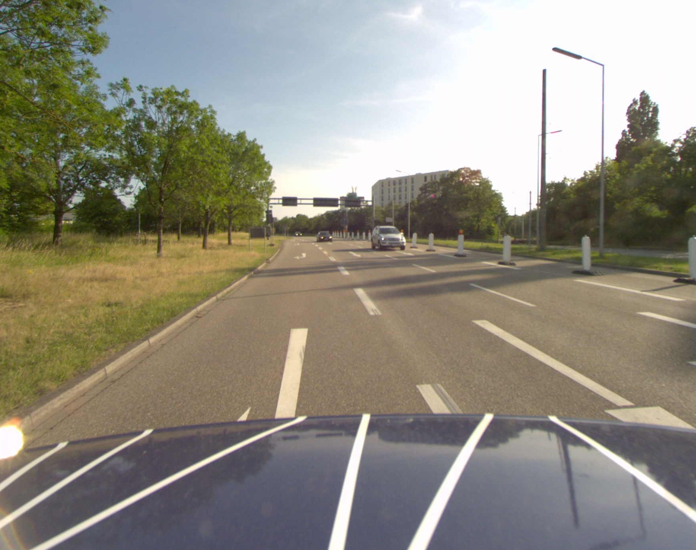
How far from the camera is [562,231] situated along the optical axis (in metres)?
52.8

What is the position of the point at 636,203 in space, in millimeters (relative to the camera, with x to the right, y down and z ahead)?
(32739, -8103, 38744)

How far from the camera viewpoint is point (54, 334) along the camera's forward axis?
6.23 metres

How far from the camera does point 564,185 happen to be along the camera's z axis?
183 ft

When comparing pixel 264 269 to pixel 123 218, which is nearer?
pixel 264 269

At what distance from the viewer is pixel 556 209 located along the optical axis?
5407 cm

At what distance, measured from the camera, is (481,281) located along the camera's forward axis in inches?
451

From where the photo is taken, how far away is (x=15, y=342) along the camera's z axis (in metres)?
5.83

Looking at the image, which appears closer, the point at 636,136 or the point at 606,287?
the point at 606,287

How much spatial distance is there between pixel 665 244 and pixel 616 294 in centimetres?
2979

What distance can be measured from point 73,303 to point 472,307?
359 inches

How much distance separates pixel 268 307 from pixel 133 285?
576cm

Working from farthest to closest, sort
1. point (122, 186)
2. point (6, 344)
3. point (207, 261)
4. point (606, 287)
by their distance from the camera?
point (122, 186), point (207, 261), point (606, 287), point (6, 344)

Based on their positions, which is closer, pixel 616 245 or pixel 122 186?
pixel 122 186

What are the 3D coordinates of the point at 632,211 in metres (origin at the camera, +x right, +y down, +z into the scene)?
(32.28, -7.16, 38.85)

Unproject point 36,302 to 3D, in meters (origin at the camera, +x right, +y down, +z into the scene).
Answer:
(-7.26, 0.60, 9.03)

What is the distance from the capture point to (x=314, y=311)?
7716 millimetres

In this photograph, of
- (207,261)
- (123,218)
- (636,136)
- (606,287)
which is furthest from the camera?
(636,136)

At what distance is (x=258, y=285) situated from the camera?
38.2 feet

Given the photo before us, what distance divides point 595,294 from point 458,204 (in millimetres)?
52782

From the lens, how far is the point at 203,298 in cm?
871

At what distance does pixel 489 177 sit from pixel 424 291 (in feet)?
195

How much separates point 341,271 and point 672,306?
32.8 ft
